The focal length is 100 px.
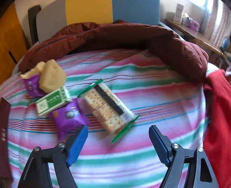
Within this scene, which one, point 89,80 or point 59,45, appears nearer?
point 89,80

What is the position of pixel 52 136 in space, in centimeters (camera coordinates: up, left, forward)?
(-7.5, 11.7, 13.3)

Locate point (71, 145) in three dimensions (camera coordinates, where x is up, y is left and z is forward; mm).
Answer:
(-43, 39, 67)

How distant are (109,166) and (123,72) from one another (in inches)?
7.13

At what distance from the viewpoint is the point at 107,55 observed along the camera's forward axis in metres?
0.25

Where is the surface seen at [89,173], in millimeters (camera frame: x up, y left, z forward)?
(-119, 40, 101)

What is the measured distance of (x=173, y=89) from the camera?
0.18 metres

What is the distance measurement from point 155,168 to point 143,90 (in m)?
0.14

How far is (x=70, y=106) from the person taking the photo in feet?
0.47

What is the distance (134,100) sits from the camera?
0.17 metres

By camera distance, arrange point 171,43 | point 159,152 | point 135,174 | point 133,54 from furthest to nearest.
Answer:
point 133,54 → point 171,43 → point 135,174 → point 159,152

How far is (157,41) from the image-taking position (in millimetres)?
192

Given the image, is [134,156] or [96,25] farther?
[96,25]

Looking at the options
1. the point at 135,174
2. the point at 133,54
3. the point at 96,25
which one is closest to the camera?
the point at 135,174

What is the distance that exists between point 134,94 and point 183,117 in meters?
0.11

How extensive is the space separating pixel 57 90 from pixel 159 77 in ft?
0.69

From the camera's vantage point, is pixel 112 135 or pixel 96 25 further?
pixel 96 25

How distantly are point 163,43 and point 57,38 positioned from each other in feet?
1.04

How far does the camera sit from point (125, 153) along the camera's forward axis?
0.12m

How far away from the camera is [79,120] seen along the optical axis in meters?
0.13

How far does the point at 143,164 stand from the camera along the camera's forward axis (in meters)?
0.11

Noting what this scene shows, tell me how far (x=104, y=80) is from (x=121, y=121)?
0.318 feet

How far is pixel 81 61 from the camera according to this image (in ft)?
0.79
